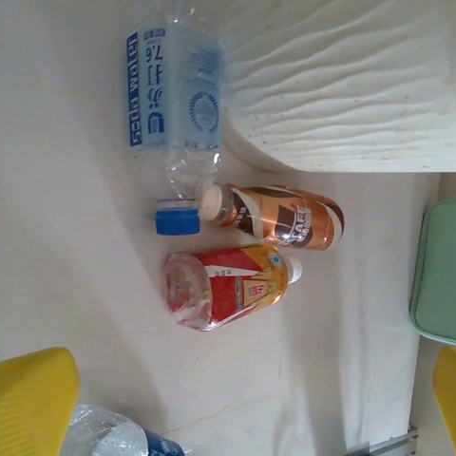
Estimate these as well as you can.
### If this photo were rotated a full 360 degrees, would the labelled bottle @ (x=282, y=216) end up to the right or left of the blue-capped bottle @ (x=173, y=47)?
Right

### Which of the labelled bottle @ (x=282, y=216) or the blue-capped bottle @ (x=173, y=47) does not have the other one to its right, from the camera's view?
The labelled bottle

